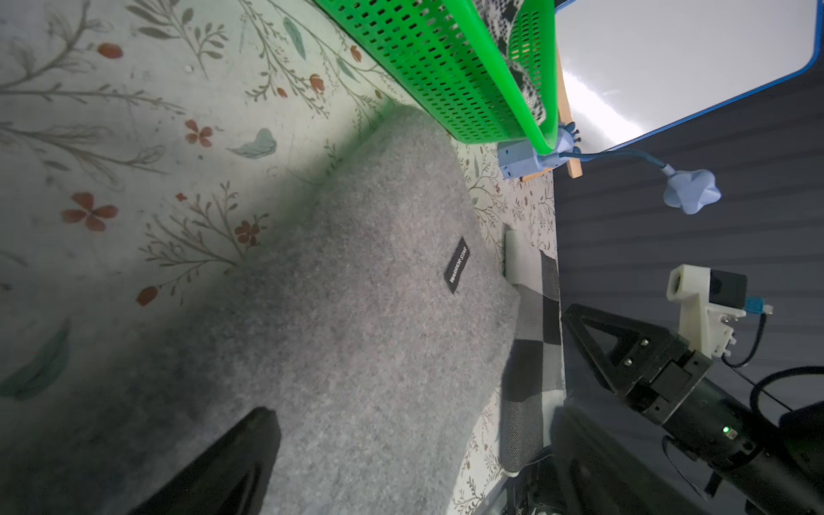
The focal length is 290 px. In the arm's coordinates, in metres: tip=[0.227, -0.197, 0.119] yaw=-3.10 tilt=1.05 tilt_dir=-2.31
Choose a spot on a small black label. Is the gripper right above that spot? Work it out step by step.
Small black label: pixel (453, 272)
Going straight down, the gripper lands at: (308, 391)
Offset right in the image ≈ 0.118 m
Offset up in the image ≈ 0.064 m
Image right, in the arm's axes = (cos(yaw), sin(yaw)) = (cos(-3.10), sin(-3.10)) = (-0.999, -0.042)
Image up, in the arm's axes = (-sin(yaw), cos(yaw)) = (0.042, -0.999)
Move = offset right × image right + offset up × image up = 0.118 × (-0.999, -0.042) + 0.064 × (0.042, -0.999) = (-0.115, -0.069) m
Target = tip + move = (0.227, -0.197) + (-0.115, -0.069) = (0.112, -0.266) m
Distance to move = √((-0.115)² + (-0.069)²) = 0.134 m
Lined up (within 0.02 m)? 0.134 ≥ 0.02, so no
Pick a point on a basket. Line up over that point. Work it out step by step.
Basket: pixel (427, 40)
Going straight down, the gripper lands at: (308, 391)
Offset right in the image ≈ 0.059 m
Offset up in the image ≈ 0.208 m
Image right, in the arm's axes = (cos(yaw), sin(yaw)) = (cos(-3.10), sin(-3.10)) = (-0.999, -0.042)
Image up, in the arm's axes = (-sin(yaw), cos(yaw)) = (0.042, -0.999)
Move = offset right × image right + offset up × image up = 0.059 × (-0.999, -0.042) + 0.208 × (0.042, -0.999) = (-0.050, -0.210) m
Target = tip + move = (0.227, -0.197) + (-0.050, -0.210) = (0.177, -0.407) m
Distance to move = √((-0.050)² + (-0.210)²) = 0.216 m
Lined up before the move (within 0.02 m)? 0.216 ≥ 0.02, so no
